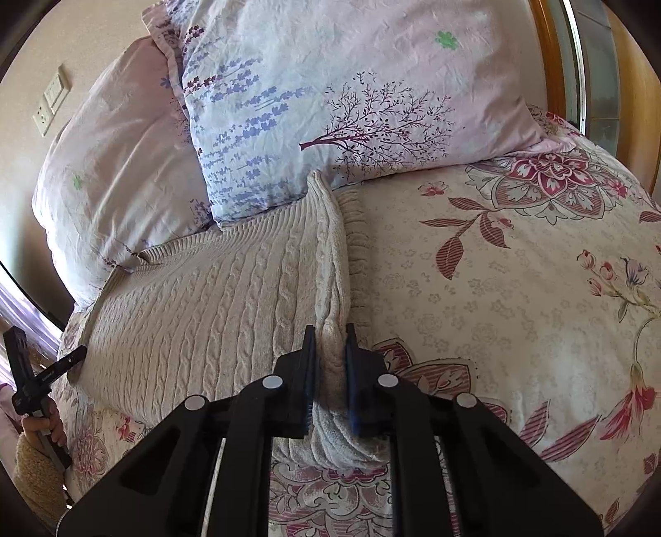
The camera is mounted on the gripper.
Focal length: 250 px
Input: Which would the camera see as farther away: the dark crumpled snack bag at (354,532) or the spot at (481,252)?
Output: I can't tell, because I don't see any dark crumpled snack bag.
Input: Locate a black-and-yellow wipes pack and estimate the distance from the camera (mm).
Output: I can't tell, because I don't see any black-and-yellow wipes pack.
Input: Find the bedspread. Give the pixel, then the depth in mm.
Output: (517,289), 122mm
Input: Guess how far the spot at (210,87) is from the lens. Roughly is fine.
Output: Estimated at 205mm.
